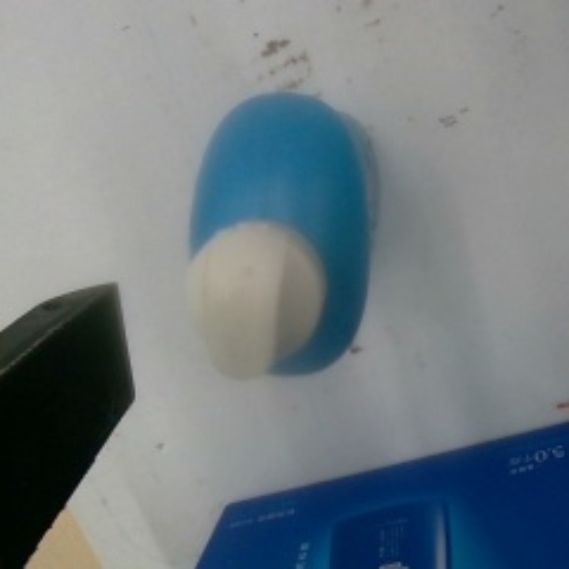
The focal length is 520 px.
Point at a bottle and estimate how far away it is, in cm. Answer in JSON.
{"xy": [283, 278], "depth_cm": 11.4}
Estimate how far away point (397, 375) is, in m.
0.322
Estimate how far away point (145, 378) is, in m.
0.341
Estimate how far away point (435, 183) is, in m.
0.290
